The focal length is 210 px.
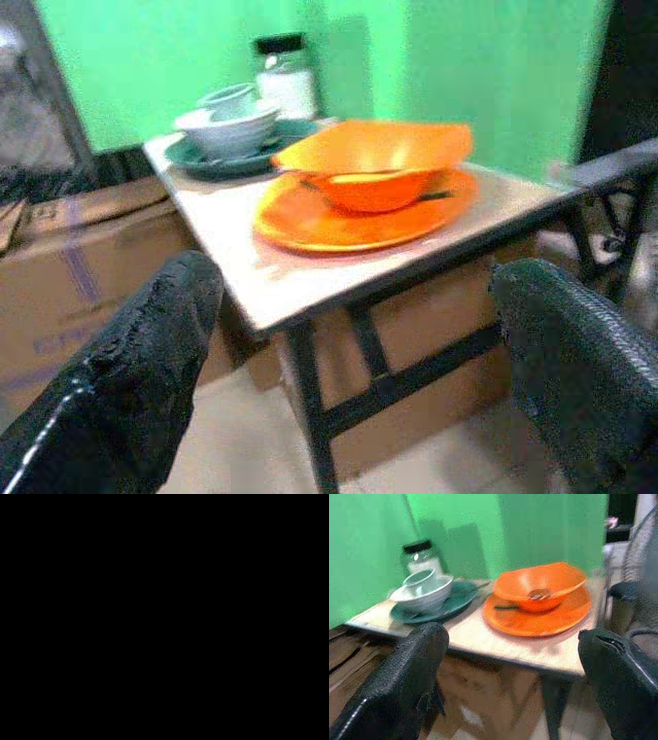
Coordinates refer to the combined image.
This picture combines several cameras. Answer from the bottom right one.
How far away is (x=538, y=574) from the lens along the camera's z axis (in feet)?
1.576

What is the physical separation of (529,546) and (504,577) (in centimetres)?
13.7

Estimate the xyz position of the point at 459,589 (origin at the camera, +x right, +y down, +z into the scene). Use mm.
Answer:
(-93, -74, 563)

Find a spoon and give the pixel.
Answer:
[537, 594]

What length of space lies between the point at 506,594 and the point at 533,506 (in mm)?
232

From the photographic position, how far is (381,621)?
1.730 ft

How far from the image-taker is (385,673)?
6.1 cm

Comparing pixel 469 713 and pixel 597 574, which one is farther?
pixel 469 713

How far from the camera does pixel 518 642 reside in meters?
0.342

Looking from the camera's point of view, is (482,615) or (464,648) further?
(482,615)

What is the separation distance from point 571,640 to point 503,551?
0.357 m

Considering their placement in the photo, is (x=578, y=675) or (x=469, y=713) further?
(x=469, y=713)

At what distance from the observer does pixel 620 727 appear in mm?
68

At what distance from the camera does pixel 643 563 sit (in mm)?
532

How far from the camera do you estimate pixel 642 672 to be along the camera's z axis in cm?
6.2

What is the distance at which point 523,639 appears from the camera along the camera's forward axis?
346mm

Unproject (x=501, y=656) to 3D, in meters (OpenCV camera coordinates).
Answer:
(0.011, 0.061, 0.321)

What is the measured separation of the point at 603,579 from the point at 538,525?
198 mm
